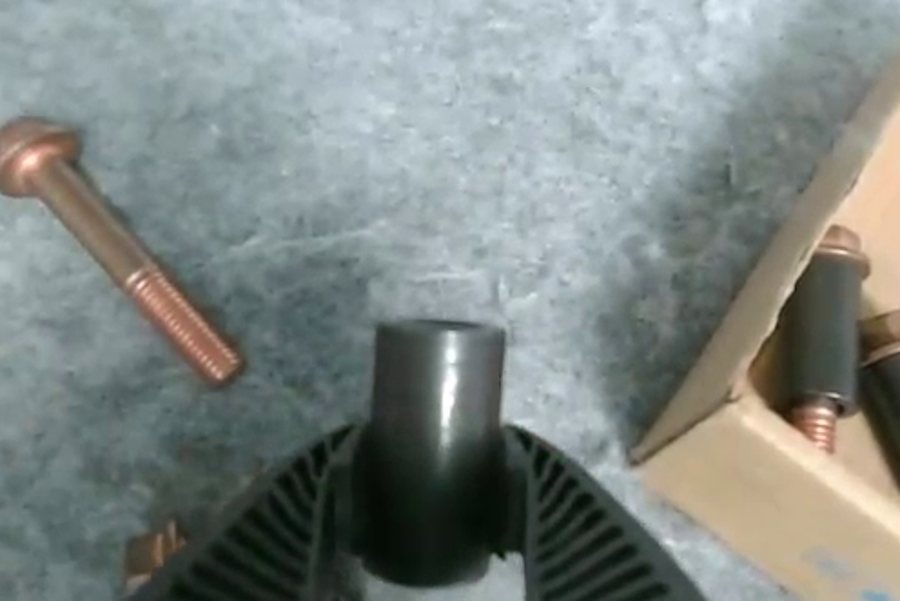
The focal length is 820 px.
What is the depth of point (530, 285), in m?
0.190
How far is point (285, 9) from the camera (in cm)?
21.0
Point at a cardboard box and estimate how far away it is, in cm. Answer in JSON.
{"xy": [837, 534], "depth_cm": 13.9}
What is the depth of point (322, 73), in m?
0.204
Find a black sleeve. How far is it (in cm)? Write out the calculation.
Position in the image: (436, 420)
Opposite edges: (356, 453), (505, 453)
Span in the image = 505 - 356 = 149 px
Real span ≈ 2.2 cm
Depth = focal length * real span / span in the image = 820 * 2.2 / 149 = 12.1 cm
